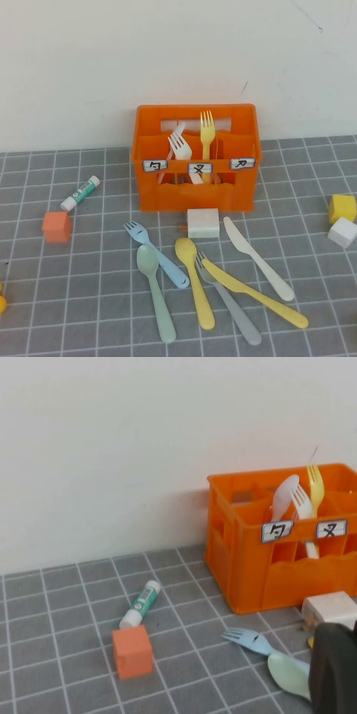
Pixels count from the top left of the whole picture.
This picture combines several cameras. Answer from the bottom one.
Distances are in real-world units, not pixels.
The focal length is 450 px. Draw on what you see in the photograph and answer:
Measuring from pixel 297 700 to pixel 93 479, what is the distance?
0.370 metres

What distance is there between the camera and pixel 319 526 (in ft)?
1.683

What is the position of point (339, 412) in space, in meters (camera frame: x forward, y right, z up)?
(0.664, 0.234, 0.179)

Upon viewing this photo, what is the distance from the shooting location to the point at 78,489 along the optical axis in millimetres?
609

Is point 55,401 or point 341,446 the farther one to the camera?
point 341,446

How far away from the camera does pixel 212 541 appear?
622 millimetres

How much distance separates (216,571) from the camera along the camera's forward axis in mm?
620

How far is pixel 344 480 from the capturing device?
0.649 meters

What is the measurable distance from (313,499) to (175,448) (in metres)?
0.194

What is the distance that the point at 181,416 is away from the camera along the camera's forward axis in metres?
0.596

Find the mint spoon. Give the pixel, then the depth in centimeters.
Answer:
(287, 673), 48.1 centimeters

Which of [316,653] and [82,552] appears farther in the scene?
[82,552]

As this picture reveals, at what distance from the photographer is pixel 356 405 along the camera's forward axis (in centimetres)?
66.7

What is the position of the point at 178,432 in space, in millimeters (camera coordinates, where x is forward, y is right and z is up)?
(606, 0, 139)

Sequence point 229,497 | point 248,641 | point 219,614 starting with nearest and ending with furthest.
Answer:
point 248,641 → point 219,614 → point 229,497

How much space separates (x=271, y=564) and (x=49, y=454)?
307 mm

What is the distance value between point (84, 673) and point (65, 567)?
0.205 m

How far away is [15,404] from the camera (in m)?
0.529
